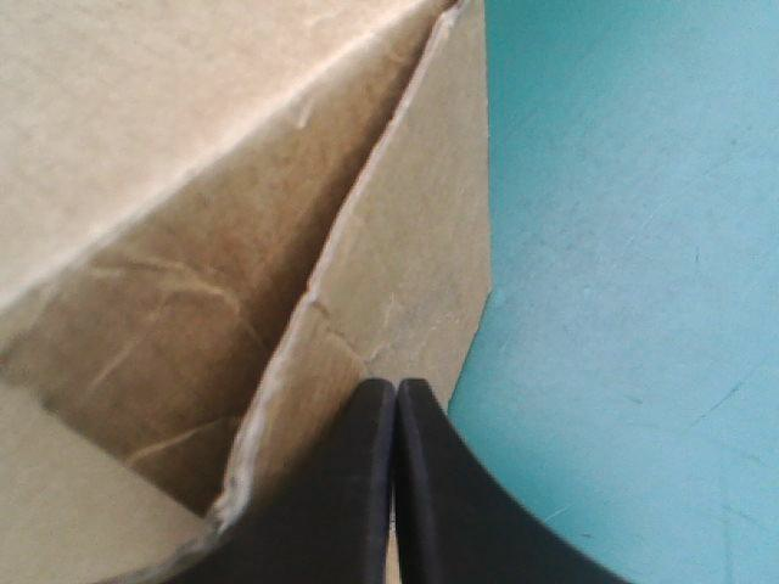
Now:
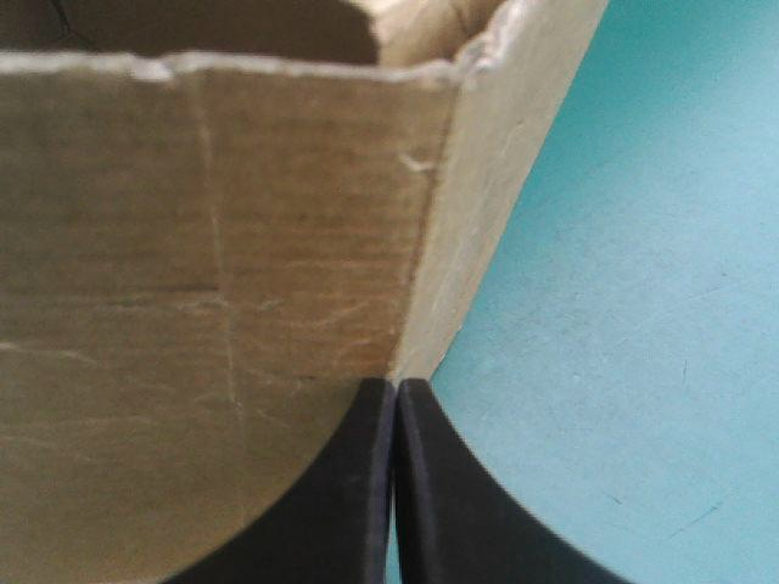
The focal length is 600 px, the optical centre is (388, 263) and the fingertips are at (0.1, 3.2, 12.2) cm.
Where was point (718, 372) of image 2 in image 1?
[733, 252]
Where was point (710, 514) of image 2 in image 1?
[731, 396]
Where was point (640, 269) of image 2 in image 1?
[642, 160]
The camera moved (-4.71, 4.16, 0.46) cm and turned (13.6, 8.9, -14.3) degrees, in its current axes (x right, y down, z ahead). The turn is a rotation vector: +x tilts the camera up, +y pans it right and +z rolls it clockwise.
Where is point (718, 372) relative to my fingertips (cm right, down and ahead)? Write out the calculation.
Same point in image 1: (733, 252)
Lens distortion: small
Corrected for the turn = (733, 252) rotated by (-13.6, -8.9, 14.3) degrees = (605, 464)
Parallax in x = 605 - 718 = -113 px
Pixels from centre = 605 - 388 = 217 px
Depth = (focal length * move right - pixels from centre * move ahead) / parallax = (600 * (-4.71) - 217 * 0.46) / (-113) = (-2826 - 99.82) / (-113) = -2925.82 / (-113) = 25.9 cm
Right of the camera = (x - centre x) * depth / focal length = (718 - 388) * 25.9 / 600 = 14.2 cm
Down from the camera = (y - centre y) * depth / focal length = (372 - 263) * 25.9 / 600 = 4.7 cm
From the fingertips = (right, down, depth) - fingertips = (14.2, 4.7, 25.9) - (0.1, 3.2, 12.2) = (14.1, 1.5, 13.7) cm
Is that point where the fingertips would close? no
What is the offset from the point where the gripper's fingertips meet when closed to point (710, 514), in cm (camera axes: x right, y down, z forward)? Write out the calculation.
Same point in image 1: (731, 396)
Lens distortion: small
Corrected for the turn = (731, 396) rotated by (-13.6, -8.9, 14.3) degrees = (583, 615)
Parallax in x = 583 - 710 = -127 px
Pixels from centre = 583 - 388 = 195 px
Depth = (focal length * move right - pixels from centre * move ahead) / parallax = (600 * (-4.71) - 195 * 0.46) / (-127) = (-2826 - 89.7) / (-127) = -2915.7 / (-127) = 23.0 cm
Right of the camera ≈ 12.2 cm
Down from the camera ≈ 9.5 cm
From the fingertips = (right, down, depth) - fingertips = (12.2, 9.5, 23.0) - (0.1, 3.2, 12.2) = (12.1, 6.3, 10.8) cm
Is that point where the fingertips would close? no
